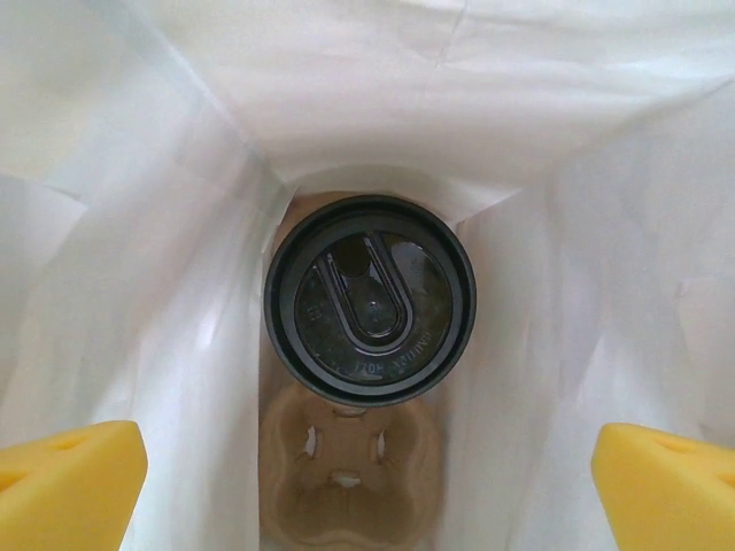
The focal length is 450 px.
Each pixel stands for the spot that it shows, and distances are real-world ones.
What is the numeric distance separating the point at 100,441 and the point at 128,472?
1.2 centimetres

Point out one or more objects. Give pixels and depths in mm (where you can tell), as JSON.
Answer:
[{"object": "cardboard carrier", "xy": [346, 495], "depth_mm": 297}, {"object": "paper bag", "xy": [551, 172]}, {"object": "takeout coffee", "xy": [370, 301]}]

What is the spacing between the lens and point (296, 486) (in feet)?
0.976

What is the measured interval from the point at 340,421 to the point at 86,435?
0.767 ft

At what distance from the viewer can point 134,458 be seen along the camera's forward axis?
0.091m

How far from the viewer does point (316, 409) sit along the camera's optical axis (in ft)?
0.988

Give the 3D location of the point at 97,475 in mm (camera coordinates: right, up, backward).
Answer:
(-46, -35, -79)

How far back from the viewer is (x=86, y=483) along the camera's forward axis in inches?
3.00

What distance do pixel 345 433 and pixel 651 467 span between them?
245mm

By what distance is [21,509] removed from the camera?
0.062m

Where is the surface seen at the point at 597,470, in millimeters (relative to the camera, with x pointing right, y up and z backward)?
(49, -40, -93)

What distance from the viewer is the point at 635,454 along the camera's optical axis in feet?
0.264

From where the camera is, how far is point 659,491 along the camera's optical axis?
75mm

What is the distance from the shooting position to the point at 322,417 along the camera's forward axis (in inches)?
11.88
